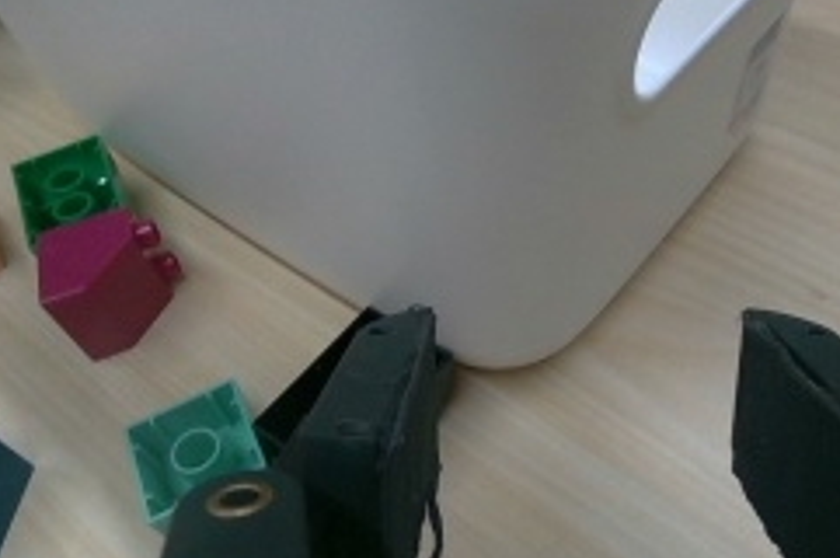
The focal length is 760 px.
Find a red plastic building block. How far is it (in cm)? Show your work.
Location: (109, 273)
Edges: (78, 220), (139, 341)
Size in pixels = √((139 − 78)² + (341 − 220)²) = 136 px
Physical size ≈ 4.2 cm
Distance = focal length × physical size / size in pixels = 760 × 4.2 / 136 = 23.5 cm
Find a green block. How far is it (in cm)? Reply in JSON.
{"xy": [67, 186], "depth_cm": 27.2}
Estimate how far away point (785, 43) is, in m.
0.33
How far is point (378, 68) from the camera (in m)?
0.14
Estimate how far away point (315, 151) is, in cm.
17.4
